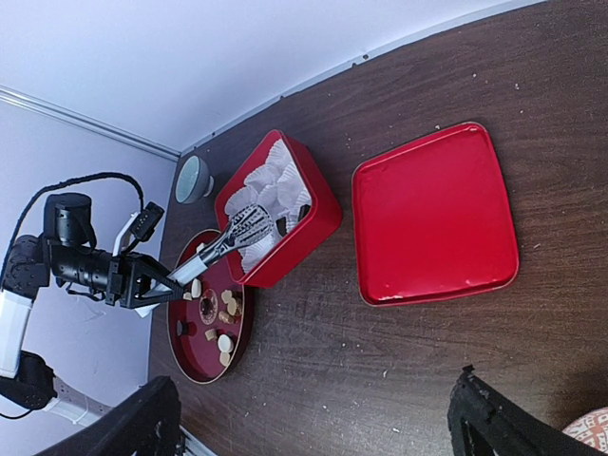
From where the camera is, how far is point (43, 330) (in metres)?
0.608

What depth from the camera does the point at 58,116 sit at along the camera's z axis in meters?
0.676

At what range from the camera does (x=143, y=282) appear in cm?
39.0

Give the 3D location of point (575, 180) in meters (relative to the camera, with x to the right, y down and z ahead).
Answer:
(0.259, -0.044, 0.237)

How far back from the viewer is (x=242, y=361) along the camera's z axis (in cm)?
49.9

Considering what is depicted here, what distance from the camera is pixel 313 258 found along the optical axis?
448 millimetres

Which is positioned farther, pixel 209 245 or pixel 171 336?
pixel 171 336

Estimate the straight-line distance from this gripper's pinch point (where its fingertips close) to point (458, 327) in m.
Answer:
0.254

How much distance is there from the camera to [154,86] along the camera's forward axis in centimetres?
62.8

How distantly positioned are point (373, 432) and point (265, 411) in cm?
19.2

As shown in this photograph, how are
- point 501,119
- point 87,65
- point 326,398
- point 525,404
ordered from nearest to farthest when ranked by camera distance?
1. point 525,404
2. point 501,119
3. point 326,398
4. point 87,65

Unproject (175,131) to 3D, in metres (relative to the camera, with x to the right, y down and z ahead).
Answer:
(-0.371, -0.262, 0.818)

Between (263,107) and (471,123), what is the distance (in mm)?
451

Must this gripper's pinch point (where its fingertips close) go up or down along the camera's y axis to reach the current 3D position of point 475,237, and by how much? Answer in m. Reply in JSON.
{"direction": "up", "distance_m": 0.043}

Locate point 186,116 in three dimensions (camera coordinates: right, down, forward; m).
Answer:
(-0.308, -0.276, 0.742)

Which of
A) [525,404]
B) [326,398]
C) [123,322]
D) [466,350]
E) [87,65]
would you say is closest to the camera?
[525,404]

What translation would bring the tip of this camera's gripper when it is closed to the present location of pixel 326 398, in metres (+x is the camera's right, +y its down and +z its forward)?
(0.021, 0.167, 0.282)

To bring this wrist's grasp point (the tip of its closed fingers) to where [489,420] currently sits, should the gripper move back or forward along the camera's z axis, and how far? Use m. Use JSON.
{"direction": "back", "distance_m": 0.027}

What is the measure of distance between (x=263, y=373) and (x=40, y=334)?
64.4 centimetres

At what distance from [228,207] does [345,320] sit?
0.299m

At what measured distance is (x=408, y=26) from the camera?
41.5cm

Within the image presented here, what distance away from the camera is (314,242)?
0.437 meters

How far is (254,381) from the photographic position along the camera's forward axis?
0.470 metres

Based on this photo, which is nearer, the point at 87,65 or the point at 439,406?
the point at 439,406

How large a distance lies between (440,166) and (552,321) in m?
0.209

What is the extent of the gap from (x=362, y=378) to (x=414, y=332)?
0.088 meters

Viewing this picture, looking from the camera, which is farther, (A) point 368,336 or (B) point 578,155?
(A) point 368,336
